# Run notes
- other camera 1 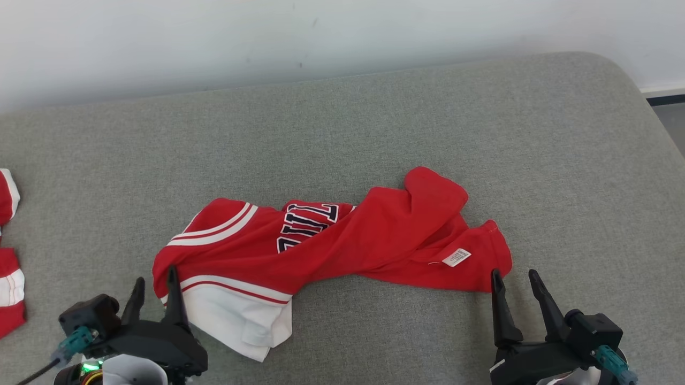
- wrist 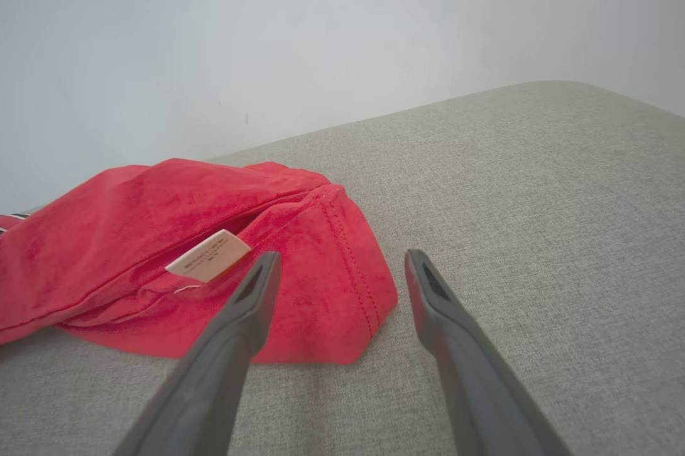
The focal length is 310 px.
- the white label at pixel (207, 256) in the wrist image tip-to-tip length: 32 millimeters
